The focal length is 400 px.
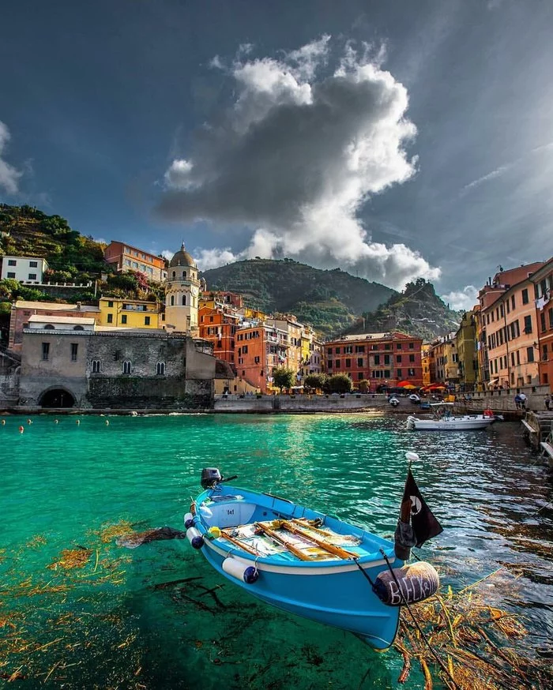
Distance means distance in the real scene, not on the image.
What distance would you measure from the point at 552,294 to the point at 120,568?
1172 inches

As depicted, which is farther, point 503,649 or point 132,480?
point 132,480

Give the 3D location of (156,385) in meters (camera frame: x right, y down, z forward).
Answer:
(-15.36, 5.19, 50.75)

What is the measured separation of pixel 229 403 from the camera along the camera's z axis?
1997 inches

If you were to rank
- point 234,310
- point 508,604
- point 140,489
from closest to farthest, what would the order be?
point 508,604 < point 140,489 < point 234,310

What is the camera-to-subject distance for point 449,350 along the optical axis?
6688cm

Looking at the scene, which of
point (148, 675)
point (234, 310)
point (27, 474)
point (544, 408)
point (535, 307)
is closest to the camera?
point (148, 675)

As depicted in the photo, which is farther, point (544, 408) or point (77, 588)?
point (544, 408)

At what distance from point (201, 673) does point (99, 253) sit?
85.3 metres

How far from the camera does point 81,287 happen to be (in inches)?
2594

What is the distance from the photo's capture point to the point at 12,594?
6.06 metres

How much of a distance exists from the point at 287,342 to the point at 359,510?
5680 cm

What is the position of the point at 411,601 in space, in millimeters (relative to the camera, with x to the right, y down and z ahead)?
(1410, 2684, 4168)

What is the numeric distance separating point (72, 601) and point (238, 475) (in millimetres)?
8906

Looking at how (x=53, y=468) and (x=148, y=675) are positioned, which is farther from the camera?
(x=53, y=468)

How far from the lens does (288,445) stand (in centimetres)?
2281

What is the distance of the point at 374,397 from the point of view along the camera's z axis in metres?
51.7

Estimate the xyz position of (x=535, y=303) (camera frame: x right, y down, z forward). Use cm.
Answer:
(1943, -311, 2989)

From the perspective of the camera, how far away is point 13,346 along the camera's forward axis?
177 ft

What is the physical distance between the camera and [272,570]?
16.3ft

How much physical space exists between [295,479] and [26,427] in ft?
89.3

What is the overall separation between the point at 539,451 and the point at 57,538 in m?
18.9

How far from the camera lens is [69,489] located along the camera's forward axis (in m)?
12.6
